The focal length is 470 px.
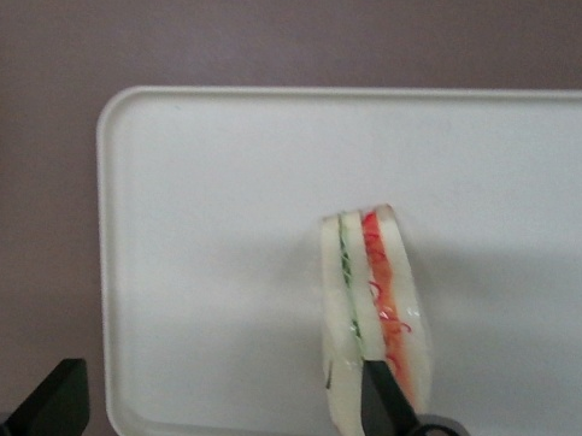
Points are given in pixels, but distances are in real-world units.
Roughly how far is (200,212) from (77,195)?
0.303ft

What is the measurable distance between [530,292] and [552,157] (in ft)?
0.294

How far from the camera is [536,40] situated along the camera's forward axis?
29.7 centimetres

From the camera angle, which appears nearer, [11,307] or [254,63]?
[254,63]

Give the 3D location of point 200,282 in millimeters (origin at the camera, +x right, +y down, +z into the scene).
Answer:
(-65, 46, 334)

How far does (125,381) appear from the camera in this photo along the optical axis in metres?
0.349

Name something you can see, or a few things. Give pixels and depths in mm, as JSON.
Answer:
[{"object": "sandwich", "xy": [375, 307], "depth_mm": 275}, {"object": "bare tray", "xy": [212, 223], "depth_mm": 327}]

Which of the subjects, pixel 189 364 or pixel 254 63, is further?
pixel 189 364

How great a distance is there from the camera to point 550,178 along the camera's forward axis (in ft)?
1.013

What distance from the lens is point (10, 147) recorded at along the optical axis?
0.328 meters

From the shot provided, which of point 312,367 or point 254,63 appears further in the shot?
point 312,367

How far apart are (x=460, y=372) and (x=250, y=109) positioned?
233 millimetres

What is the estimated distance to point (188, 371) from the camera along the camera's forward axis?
0.344 meters

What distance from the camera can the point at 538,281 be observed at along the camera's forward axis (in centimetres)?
31.9

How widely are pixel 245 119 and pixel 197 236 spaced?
0.290 ft

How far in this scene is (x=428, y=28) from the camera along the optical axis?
0.984 feet

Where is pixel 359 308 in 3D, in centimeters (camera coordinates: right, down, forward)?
(4.0, 5.3, 27.6)

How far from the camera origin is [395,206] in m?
0.318
